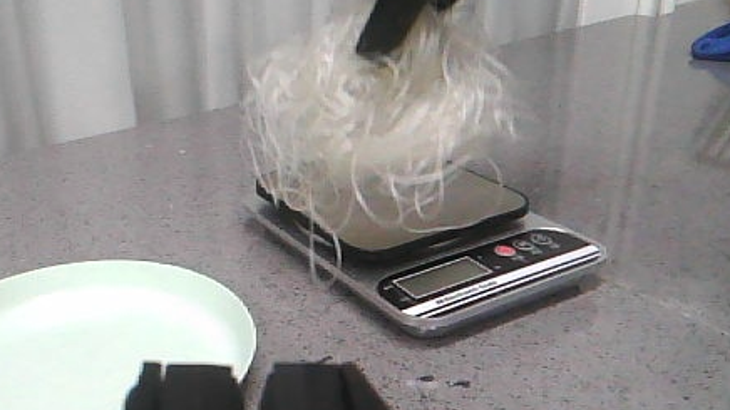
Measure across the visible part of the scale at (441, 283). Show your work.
Physical size ≈ 16.8 cm
Edge pixels: (315, 264), (601, 246)
Apparent size = √((601 - 315)² + (264 - 246)²) = 287 px
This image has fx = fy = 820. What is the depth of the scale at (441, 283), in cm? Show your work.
Depth = focal length · physical size / apparent size = 820 · 16.8 / 287 = 48.0 cm
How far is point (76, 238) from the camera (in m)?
0.589
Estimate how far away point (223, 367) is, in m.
0.107
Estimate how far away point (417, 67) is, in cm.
45.6
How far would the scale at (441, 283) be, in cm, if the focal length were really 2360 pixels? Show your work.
Depth = focal length · physical size / apparent size = 2360 · 16.8 / 287 = 138.1 cm
